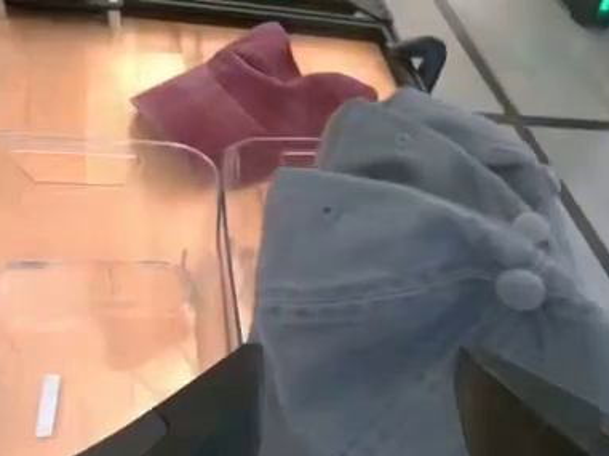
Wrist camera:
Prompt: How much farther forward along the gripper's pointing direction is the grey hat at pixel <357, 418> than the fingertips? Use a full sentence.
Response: Along the tool axis, the grey hat at pixel <357, 418> sits beyond the tool tip by 0.087 metres.

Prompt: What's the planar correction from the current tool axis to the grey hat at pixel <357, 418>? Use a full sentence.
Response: To center the grey hat at pixel <357, 418> on the tool axis, the gripper moves 0.005 metres right and 0.070 metres down.

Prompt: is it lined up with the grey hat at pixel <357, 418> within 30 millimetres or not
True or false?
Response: false

